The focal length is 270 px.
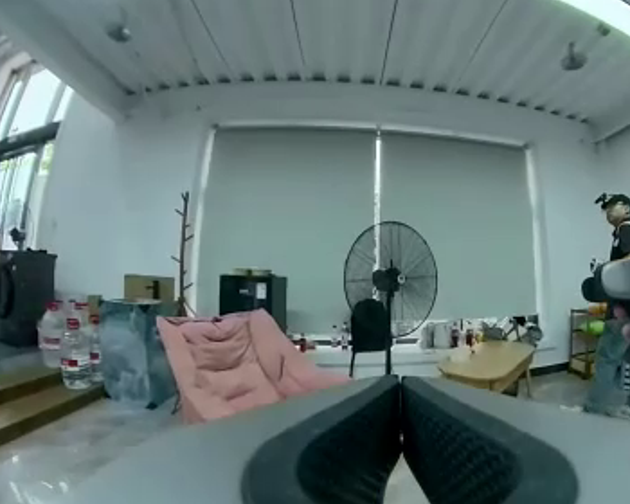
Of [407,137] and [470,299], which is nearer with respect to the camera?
[470,299]

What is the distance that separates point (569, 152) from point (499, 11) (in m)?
2.054

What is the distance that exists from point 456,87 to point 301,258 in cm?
234.0

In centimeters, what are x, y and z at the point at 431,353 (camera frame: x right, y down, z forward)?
(103.2, 97.0, 227.8)

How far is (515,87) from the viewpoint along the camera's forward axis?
1.938m

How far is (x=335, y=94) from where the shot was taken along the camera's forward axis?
252.9cm

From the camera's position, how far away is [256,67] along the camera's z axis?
2391 mm

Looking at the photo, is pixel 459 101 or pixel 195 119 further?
pixel 195 119

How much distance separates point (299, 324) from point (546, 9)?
3.365 m

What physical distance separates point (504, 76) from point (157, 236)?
3.720 meters

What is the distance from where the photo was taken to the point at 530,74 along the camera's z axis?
1.710 m

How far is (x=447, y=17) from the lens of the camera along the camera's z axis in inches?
56.86

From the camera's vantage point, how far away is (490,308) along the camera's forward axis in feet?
7.734

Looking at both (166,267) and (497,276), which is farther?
(166,267)

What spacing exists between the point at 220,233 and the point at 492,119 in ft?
10.179

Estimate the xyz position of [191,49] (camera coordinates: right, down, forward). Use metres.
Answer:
(-1.219, -1.762, 2.151)

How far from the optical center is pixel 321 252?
268.3 cm

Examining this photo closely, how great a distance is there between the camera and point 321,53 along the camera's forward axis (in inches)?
83.34

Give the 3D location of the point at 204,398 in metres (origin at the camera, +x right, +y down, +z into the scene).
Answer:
(-0.437, 0.538, 0.981)

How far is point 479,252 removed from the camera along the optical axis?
95.36 inches

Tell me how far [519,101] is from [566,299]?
2.290 m
